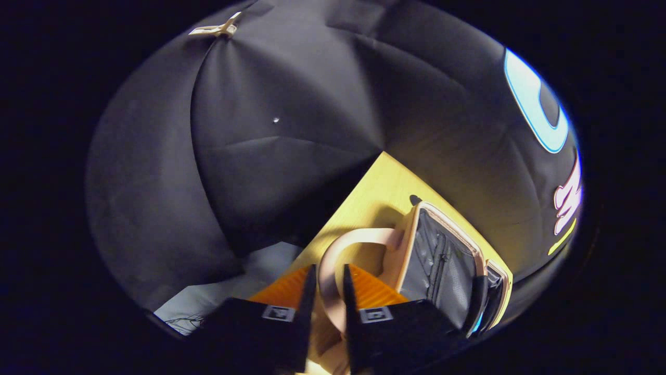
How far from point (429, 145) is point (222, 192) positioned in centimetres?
47.6

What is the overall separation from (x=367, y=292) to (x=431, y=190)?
423 millimetres

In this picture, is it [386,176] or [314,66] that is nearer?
[314,66]

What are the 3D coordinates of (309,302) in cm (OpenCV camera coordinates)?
(-1.7, 7.7, 8.0)

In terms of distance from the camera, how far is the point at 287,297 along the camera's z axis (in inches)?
3.24

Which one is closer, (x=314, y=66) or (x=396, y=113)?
(x=314, y=66)

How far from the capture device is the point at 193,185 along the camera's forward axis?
226 mm

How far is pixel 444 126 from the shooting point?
0.279m

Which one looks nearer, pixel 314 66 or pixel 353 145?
pixel 314 66

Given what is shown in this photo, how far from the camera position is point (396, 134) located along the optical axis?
1.202ft

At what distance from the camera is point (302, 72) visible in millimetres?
224

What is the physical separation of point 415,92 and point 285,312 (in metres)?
0.395

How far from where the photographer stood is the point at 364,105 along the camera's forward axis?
0.317 m

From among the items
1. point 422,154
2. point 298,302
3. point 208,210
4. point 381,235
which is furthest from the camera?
point 422,154

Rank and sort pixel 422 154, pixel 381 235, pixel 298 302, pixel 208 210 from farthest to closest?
pixel 422 154 → pixel 208 210 → pixel 381 235 → pixel 298 302

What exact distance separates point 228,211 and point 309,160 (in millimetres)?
242

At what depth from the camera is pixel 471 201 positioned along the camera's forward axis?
14.37 inches

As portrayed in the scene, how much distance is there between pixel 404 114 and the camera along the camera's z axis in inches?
12.25

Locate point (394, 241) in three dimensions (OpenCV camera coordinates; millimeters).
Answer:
(70, 70, 189)

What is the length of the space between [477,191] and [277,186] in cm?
52.2

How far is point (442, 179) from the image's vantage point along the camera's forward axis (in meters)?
0.384

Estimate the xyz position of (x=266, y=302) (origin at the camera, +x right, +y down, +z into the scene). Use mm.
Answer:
(-41, 74, 71)

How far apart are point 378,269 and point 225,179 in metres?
0.332
